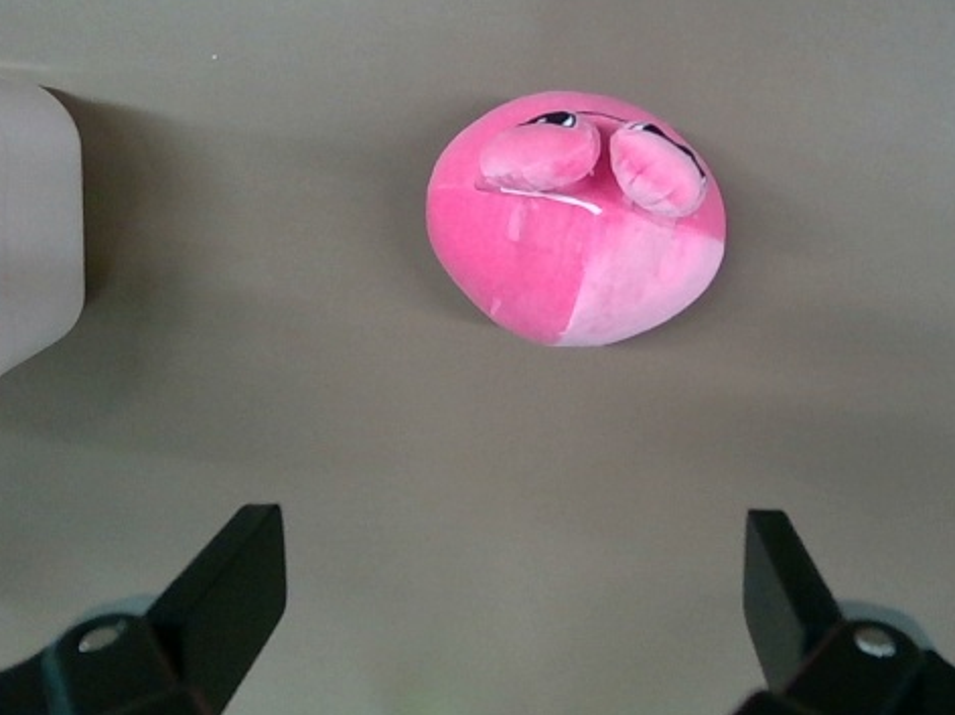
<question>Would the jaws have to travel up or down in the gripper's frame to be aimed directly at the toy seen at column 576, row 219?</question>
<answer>up</answer>
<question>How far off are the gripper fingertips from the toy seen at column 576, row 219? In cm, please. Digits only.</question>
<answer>27.6</answer>
